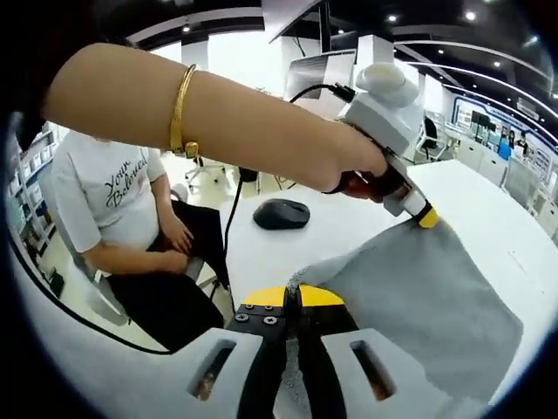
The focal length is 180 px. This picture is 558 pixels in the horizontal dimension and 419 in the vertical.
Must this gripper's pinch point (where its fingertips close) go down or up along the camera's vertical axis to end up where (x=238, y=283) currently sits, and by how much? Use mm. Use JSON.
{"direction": "down", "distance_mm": 53}

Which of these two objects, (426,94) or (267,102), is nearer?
(267,102)

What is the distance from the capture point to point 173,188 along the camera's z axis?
64.5 cm

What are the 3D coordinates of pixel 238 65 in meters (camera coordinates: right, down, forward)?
(-1.140, -3.182, 3.220)

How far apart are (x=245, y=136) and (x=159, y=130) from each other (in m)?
0.059

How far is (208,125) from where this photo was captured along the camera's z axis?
0.326 ft

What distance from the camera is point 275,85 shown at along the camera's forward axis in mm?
3623

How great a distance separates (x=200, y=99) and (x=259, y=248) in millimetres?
237

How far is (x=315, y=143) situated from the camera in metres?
0.126

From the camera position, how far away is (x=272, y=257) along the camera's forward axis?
27.0cm

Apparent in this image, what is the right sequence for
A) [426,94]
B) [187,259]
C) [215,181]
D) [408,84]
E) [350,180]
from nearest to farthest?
[408,84] → [350,180] → [187,259] → [215,181] → [426,94]

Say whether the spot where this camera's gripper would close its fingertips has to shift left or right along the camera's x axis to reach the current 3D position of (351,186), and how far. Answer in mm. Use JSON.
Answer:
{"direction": "right", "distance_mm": 58}

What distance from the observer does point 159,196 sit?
53.8 centimetres

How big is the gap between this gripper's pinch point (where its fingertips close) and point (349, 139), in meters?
0.112

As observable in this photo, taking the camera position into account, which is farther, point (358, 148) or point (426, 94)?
point (426, 94)

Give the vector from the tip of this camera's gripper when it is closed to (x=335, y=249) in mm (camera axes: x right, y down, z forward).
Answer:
(63, 16, 151)

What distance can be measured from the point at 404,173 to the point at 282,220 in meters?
0.211

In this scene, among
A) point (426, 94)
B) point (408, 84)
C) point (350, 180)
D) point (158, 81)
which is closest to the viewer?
point (158, 81)

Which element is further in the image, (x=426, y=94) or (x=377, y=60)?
(x=426, y=94)

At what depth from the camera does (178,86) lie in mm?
83

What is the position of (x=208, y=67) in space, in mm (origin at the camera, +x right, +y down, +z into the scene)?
(-1832, -3146, 3087)

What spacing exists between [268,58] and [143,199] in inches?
172.67

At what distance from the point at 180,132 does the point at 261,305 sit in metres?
0.112

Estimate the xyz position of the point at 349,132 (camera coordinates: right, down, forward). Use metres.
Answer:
(0.048, -0.057, 0.132)

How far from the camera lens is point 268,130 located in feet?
0.367

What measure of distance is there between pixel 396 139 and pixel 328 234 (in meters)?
0.206

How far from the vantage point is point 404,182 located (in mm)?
148
